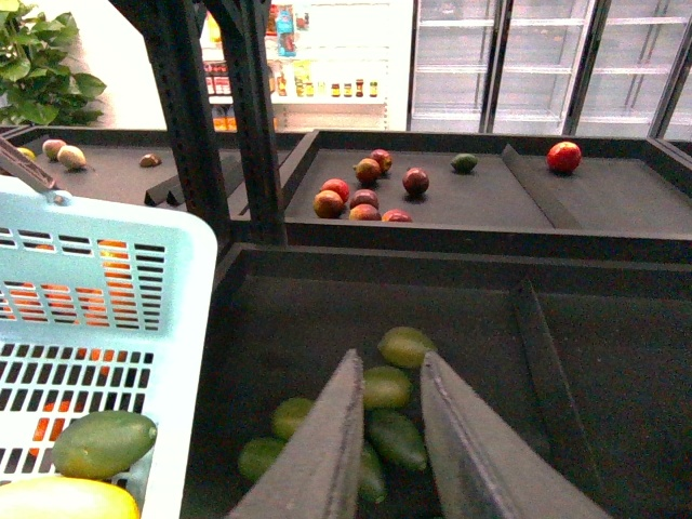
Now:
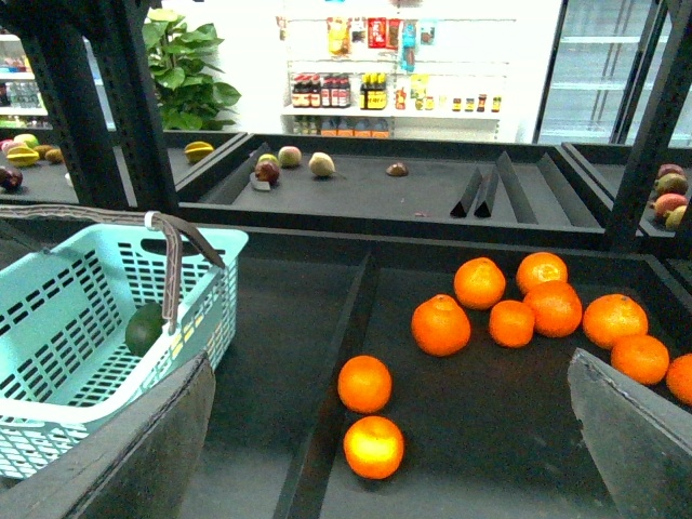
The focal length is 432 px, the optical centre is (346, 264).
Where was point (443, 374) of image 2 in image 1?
hidden
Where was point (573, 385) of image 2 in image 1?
on the gripper
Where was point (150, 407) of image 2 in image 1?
on the gripper
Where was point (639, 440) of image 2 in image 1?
on the gripper
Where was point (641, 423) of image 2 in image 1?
on the gripper
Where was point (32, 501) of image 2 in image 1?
on the gripper
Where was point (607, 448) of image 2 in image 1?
on the gripper
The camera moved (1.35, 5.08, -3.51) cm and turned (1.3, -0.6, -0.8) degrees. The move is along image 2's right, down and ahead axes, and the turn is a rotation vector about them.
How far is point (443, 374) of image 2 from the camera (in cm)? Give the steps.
Match in image 1: hidden, so can't triangulate
Estimated depth ≈ 68.5 cm
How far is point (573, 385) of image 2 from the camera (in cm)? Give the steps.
Match in image 1: it moves with the camera, so can't triangulate
Estimated depth ≈ 9.8 cm
